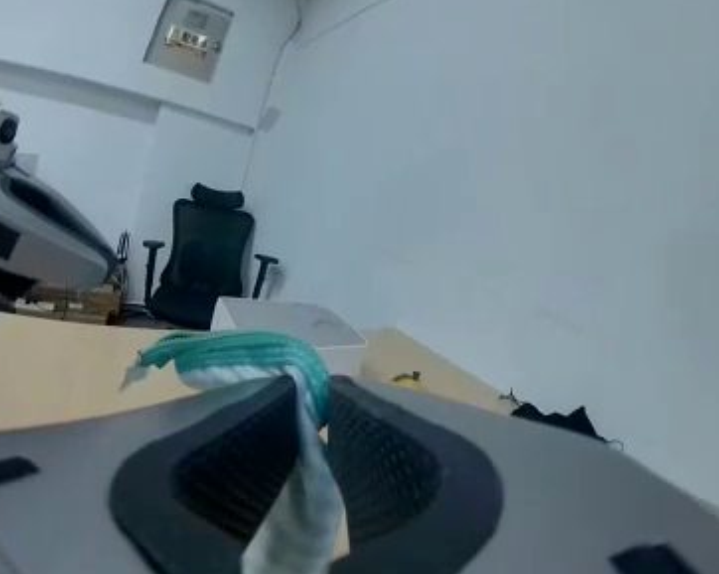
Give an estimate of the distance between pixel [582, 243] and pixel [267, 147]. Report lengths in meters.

1.763 meters

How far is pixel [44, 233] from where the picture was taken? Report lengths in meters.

0.105 meters

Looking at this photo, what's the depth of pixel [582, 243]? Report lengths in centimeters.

58.7 centimeters

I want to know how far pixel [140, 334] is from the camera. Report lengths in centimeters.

47.5 centimeters

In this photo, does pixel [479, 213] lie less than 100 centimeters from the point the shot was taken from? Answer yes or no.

Yes

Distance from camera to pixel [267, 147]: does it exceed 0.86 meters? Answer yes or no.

Yes

